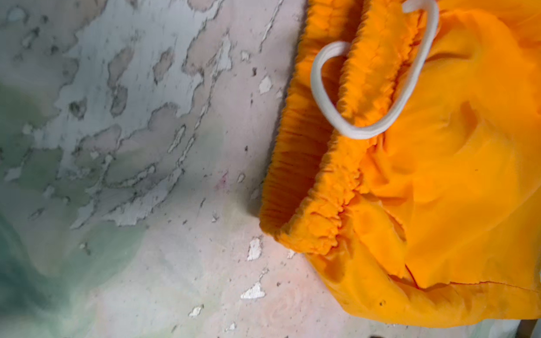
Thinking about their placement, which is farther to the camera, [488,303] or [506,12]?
[488,303]

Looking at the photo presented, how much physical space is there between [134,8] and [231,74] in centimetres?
4.6

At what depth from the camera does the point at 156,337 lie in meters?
0.128

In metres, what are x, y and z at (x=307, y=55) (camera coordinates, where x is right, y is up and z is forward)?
(0.016, 0.050, 0.148)

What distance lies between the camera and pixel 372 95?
0.483 ft

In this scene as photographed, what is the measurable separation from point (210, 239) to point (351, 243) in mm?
76

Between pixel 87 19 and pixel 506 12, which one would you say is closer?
pixel 87 19

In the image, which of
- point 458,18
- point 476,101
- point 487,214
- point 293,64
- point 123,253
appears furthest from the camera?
point 487,214

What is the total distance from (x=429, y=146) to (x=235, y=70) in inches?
4.97

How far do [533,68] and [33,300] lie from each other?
350 mm

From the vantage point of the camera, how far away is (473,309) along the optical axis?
0.307m

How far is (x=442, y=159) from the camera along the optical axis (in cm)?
20.4

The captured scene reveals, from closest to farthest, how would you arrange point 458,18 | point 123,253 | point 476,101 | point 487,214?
1. point 123,253
2. point 458,18
3. point 476,101
4. point 487,214

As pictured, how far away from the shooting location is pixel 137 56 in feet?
0.343

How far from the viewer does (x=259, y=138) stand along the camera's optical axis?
0.482 ft

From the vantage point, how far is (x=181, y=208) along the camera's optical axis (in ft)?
0.412

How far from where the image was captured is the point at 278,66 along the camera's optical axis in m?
0.146

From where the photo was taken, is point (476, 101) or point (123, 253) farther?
point (476, 101)

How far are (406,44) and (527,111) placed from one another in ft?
0.627

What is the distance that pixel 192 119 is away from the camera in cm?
12.3

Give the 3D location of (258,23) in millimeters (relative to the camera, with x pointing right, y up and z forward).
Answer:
(-7, 61, 136)

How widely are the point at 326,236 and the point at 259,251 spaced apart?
0.036 m

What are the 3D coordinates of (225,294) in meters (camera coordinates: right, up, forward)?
(-0.025, -0.062, 0.150)
